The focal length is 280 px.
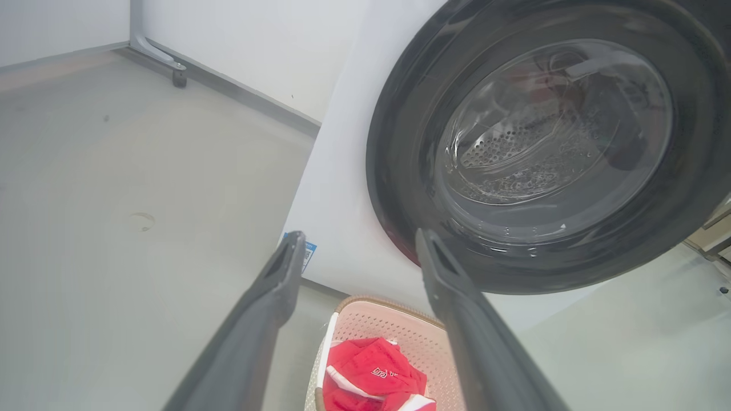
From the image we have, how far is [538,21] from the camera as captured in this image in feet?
0.897

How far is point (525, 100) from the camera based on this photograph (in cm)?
35.7

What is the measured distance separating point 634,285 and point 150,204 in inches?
85.89

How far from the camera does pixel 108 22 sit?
0.832 m

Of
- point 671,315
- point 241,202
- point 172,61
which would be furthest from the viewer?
point 671,315

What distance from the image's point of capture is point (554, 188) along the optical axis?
16.46 inches

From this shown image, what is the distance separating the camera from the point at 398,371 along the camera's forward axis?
0.510 metres

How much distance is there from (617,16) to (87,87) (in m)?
1.218

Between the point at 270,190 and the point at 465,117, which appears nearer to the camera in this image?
the point at 465,117

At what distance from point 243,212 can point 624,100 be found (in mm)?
751

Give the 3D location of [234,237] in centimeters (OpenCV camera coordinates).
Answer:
(-31.2, 4.7, 65.1)

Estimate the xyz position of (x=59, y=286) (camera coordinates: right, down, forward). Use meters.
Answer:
(-0.511, 0.115, 0.432)

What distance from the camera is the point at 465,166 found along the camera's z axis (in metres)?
0.419

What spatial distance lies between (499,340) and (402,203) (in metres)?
0.362

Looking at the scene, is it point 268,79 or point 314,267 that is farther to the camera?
point 268,79

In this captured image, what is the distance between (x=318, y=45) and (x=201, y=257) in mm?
744

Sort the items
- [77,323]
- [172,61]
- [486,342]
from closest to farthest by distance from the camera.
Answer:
1. [486,342]
2. [77,323]
3. [172,61]

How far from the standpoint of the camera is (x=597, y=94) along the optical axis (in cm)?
33.3

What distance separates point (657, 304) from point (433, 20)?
200.2 centimetres

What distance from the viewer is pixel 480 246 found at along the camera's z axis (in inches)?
17.62

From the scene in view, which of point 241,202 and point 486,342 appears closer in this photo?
point 486,342

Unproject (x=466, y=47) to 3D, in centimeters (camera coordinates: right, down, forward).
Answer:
(10.5, -18.1, 29.3)

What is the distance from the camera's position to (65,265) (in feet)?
1.505
